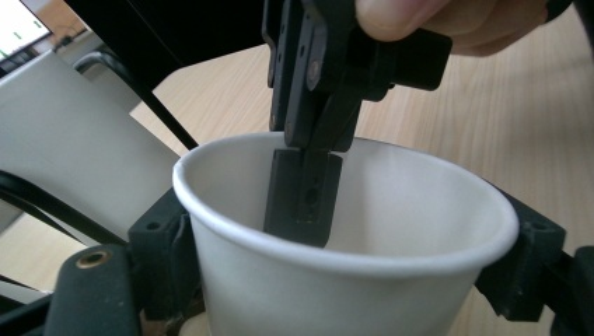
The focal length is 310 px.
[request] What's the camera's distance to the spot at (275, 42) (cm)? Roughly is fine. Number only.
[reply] 13
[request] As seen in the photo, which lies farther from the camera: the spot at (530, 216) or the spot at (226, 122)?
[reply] spot at (226, 122)
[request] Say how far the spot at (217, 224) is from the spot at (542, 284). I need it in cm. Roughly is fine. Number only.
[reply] 7
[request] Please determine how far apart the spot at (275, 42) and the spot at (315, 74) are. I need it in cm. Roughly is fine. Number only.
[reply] 6
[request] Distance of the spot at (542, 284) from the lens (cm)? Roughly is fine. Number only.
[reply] 7
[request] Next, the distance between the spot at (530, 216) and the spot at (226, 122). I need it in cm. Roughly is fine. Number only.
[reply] 31
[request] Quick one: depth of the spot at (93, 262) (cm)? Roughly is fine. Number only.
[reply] 6
